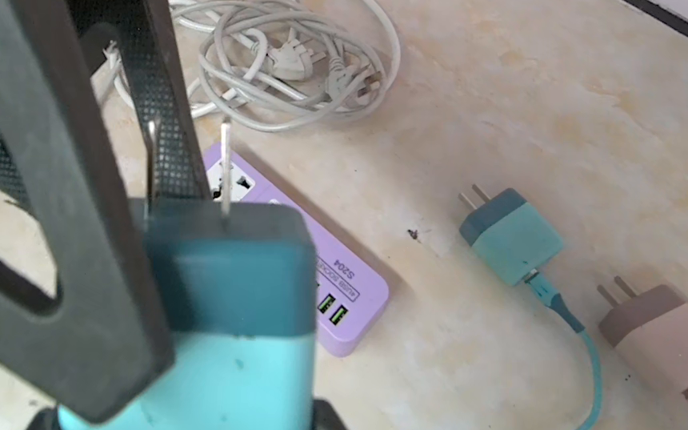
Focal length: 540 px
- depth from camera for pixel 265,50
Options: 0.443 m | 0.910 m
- 0.443 m
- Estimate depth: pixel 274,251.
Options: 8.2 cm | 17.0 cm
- 8.2 cm
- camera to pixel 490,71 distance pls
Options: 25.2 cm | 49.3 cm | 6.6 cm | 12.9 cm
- 49.3 cm
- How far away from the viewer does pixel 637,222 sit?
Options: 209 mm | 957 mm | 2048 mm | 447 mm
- 447 mm
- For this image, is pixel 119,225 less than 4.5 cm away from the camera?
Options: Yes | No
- No
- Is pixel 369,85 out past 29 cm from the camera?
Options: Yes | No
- Yes
